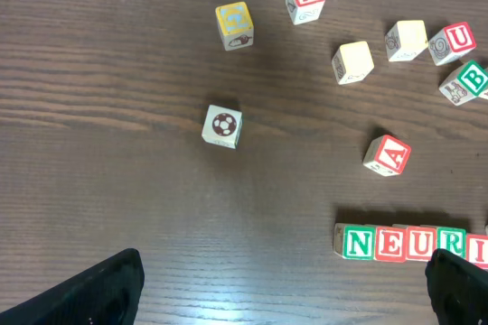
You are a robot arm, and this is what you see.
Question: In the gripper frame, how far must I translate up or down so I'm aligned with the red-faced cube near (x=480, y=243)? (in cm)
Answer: 11.9 cm down

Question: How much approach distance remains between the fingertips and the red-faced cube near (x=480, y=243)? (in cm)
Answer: about 14.5 cm

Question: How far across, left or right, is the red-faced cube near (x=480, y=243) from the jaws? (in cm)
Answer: 18.9 cm to the right

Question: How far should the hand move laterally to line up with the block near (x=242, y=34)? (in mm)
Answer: 38 mm to the left

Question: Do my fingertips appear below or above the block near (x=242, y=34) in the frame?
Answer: below

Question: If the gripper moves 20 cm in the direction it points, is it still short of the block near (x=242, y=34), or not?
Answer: yes

